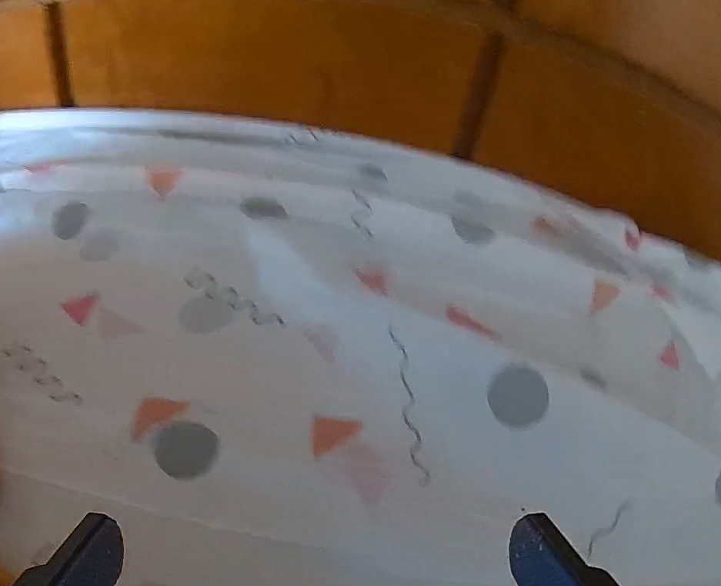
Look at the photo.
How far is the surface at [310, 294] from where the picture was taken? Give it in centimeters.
26.7

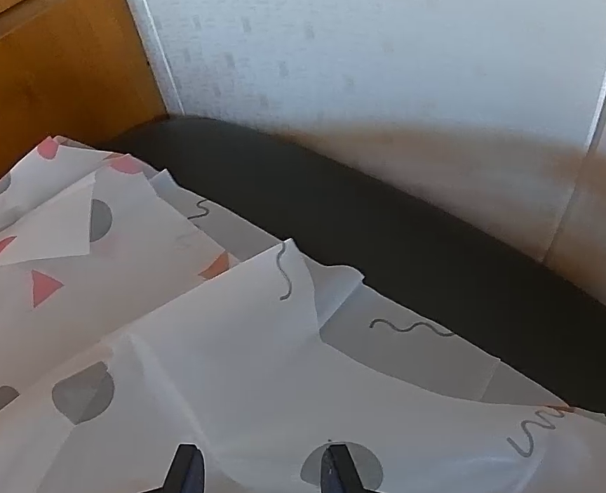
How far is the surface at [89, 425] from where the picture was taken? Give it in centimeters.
15.3

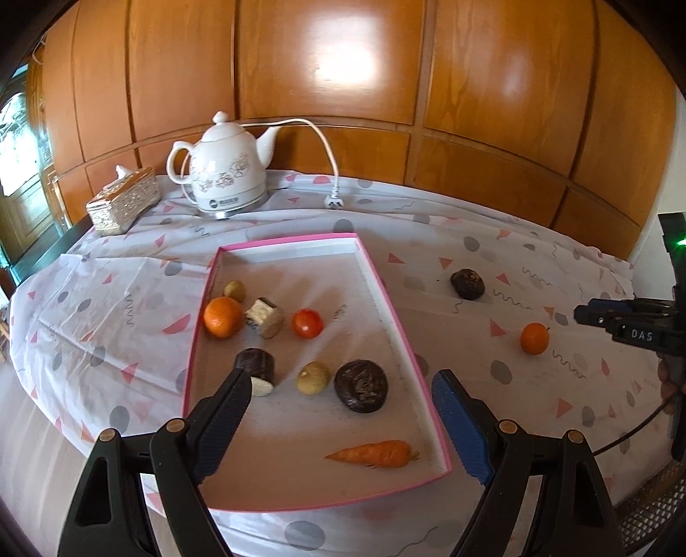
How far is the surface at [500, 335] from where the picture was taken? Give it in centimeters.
27.6

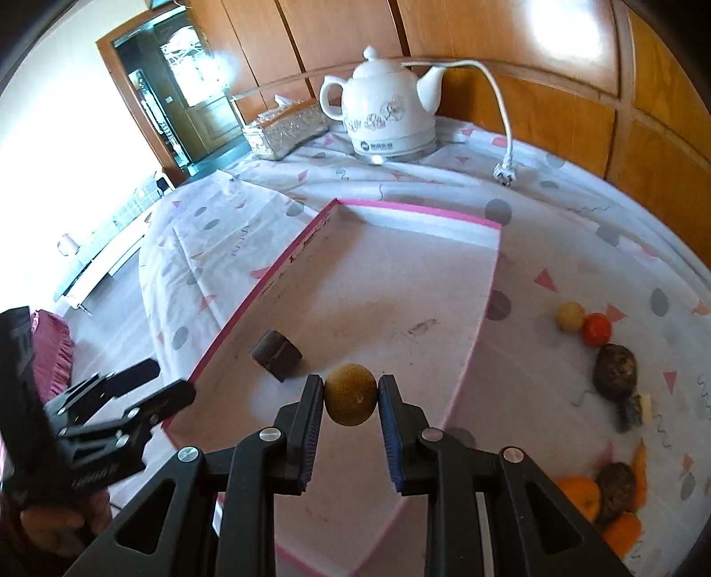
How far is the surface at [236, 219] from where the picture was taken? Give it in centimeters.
40.4

